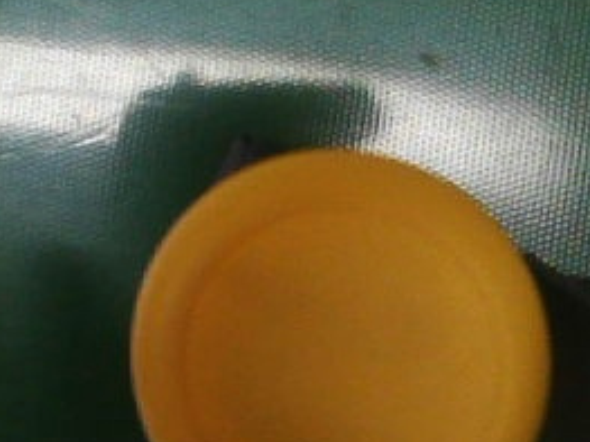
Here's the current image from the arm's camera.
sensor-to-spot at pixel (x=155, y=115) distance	17.6 cm
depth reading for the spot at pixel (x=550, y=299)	12.0 cm
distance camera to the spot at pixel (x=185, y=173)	17.7 cm
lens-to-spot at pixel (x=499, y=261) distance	11.4 cm
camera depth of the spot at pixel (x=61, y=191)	17.7 cm
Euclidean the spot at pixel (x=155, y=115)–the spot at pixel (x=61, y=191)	2.0 cm
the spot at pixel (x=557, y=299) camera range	11.8 cm
